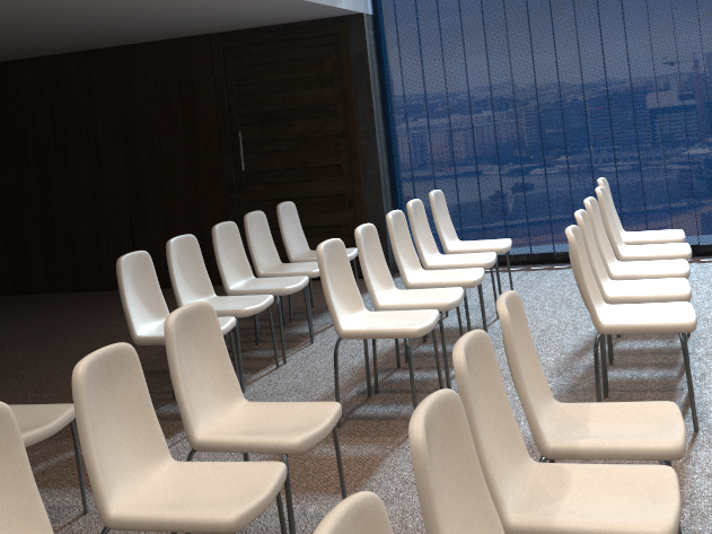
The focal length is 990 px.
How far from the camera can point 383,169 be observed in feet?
30.3

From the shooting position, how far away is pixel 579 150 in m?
8.81

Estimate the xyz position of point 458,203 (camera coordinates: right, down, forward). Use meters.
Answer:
(0.95, -0.58, 9.20)

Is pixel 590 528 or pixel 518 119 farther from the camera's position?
pixel 518 119

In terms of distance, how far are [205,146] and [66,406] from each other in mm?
5648

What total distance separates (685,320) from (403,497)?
1513 mm

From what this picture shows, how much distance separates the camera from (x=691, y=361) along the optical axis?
569 cm

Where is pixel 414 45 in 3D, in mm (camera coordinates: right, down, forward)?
(554, -2050, 9075)

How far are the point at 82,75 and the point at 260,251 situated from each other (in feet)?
12.2

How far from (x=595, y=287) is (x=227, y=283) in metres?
2.60

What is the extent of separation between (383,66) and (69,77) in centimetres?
330

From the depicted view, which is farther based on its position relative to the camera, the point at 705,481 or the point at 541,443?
the point at 705,481

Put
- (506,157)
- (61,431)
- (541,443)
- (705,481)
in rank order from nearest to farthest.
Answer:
(541,443)
(705,481)
(61,431)
(506,157)

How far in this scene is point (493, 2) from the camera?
28.8 feet

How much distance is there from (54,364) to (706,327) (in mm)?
4414

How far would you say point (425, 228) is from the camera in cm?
716

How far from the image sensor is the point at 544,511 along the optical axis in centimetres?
280

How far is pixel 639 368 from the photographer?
5661 mm

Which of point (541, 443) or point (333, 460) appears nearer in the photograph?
point (541, 443)

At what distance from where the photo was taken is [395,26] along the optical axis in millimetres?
9103

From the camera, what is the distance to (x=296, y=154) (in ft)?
30.8

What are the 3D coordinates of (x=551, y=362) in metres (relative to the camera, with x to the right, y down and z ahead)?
(1.13, 0.54, 5.95)

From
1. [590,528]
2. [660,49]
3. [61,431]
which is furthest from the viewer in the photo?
[660,49]
